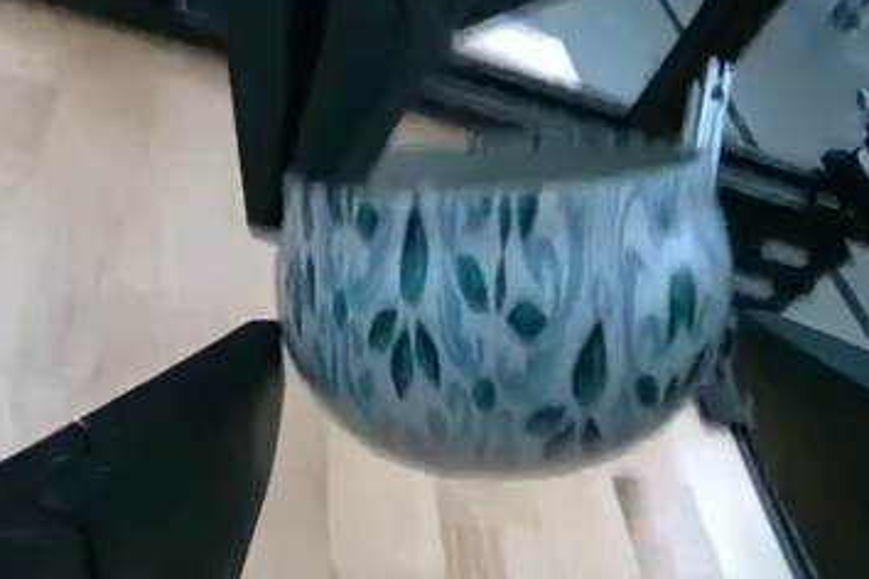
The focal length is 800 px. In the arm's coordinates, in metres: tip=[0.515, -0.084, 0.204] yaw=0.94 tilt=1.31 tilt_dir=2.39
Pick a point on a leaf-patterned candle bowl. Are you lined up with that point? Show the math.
Leaf-patterned candle bowl: at (497, 317)
Where the gripper would land if lowered straight down: (504, 342)
Gap right in the picture ≈ -0.010 m
Gap up in the picture ≈ -0.015 m (as if seen from straight overhead; perspective puts the point's pixel above the landing spot)
Picture right, in the arm's axes = (cos(yaw), sin(yaw)) = (cos(0.94), sin(0.94)) = (0.590, 0.808)
Picture up, in the arm's axes = (-sin(yaw), cos(yaw)) = (-0.808, 0.590)
Move = gap right × picture right + gap up × picture up = -0.010 × (0.590, 0.808) + (-0.015) × (-0.808, 0.590) = (0.006, -0.017) m
Goal = tip + move = (0.515, -0.084) + (0.006, -0.017) = (0.521, -0.101) m
Distance to move = √(0.006² + (-0.017)²) = 0.018 m
Lined up (within 0.02 m)? 0.018 < 0.02, so yes
